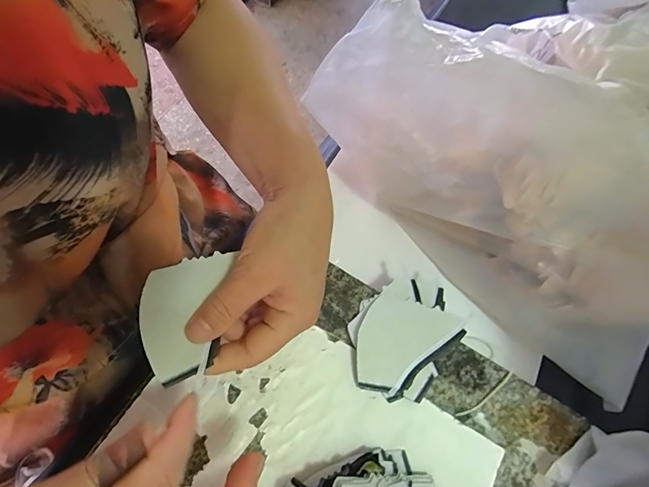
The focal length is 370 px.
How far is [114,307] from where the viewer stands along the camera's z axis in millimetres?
313

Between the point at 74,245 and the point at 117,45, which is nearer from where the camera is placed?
the point at 117,45

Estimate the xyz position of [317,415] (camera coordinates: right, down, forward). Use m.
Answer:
(-0.006, 0.129, 0.277)

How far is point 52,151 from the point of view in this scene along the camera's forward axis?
195 millimetres

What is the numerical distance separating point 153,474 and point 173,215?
264mm

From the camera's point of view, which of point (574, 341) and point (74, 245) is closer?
point (74, 245)

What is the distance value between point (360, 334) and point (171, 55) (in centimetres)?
27.5

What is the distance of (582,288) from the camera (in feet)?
0.981

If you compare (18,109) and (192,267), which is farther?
(192,267)

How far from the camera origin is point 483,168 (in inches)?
10.46

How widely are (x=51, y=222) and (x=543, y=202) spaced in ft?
1.079

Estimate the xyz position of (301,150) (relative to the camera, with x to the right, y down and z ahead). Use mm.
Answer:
(-17, -65, 258)

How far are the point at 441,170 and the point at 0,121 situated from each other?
276 mm

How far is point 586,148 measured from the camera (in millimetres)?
267

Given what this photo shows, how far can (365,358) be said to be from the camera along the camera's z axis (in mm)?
288

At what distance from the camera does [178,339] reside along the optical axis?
22.9cm

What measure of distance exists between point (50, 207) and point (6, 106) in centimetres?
6.5

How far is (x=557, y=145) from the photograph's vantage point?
0.855 ft

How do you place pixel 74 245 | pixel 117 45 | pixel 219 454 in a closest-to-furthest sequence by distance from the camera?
pixel 117 45, pixel 74 245, pixel 219 454

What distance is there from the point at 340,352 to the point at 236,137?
186 mm

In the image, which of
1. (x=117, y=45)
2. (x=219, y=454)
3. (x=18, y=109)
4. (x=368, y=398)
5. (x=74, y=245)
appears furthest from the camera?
(x=368, y=398)

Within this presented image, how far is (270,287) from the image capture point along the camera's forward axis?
0.223 metres

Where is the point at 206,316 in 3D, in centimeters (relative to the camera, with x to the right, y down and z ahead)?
(-7.5, 4.6, 22.5)
